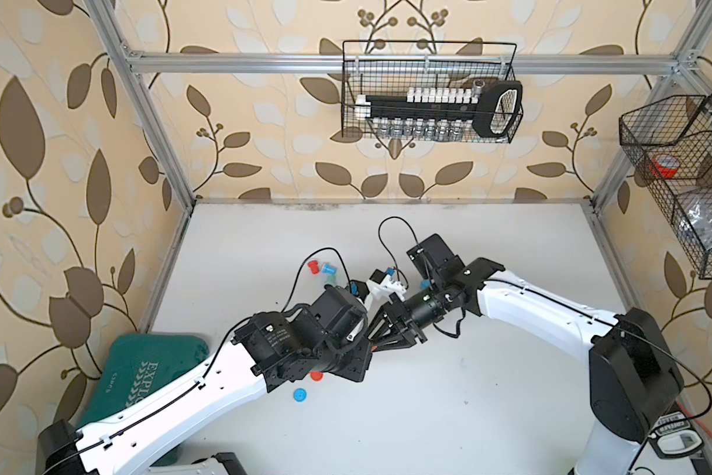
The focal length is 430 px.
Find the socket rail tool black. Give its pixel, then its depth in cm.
(491, 107), 84.6 cm
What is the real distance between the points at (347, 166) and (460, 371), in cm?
60.1
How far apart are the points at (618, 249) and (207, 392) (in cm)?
113.7
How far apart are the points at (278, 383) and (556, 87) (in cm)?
89.1
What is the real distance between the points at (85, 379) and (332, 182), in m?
0.734
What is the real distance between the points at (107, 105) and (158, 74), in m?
0.138
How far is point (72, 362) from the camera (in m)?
0.806
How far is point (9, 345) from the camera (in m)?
0.658
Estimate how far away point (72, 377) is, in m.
0.806
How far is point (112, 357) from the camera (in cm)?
88.4
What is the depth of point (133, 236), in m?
1.006
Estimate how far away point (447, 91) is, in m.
0.821
